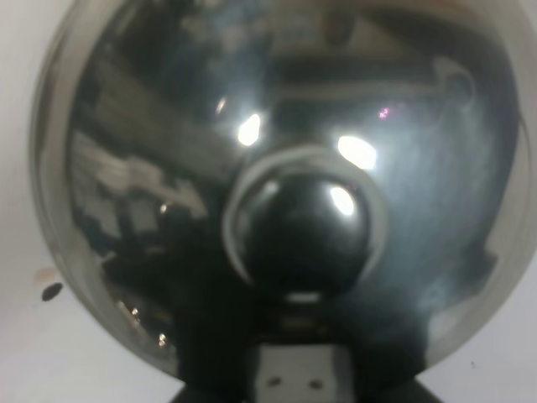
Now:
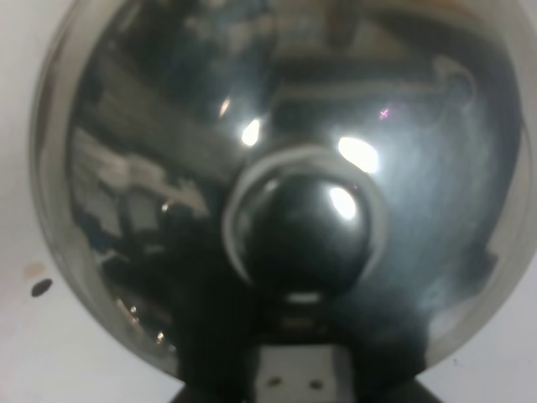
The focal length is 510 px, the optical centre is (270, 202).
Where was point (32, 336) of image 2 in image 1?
[41, 341]
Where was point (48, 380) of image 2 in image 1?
[58, 385]
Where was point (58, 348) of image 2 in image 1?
[67, 352]
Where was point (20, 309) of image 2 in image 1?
[29, 314]
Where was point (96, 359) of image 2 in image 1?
[105, 364]
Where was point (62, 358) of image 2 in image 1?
[72, 363]
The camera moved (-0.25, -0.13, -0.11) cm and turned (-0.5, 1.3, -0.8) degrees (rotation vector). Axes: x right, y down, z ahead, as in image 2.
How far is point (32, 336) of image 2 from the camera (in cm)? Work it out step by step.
Same point in image 1: (41, 341)
Lens distortion: small
With the camera's turn undone = (41, 341) rotated by (0.5, -1.3, 0.8) degrees = (26, 334)
Parallax in x = 26 - 32 = -6 px, too small to triangulate
Estimated depth: about 26.1 cm
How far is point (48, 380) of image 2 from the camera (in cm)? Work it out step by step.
Same point in image 1: (58, 385)
Lens distortion: small
With the camera's turn undone = (58, 385) rotated by (0.5, -1.3, 0.8) degrees = (42, 379)
Parallax in x = 42 - 48 = -6 px, too small to triangulate
Estimated depth: about 29.0 cm
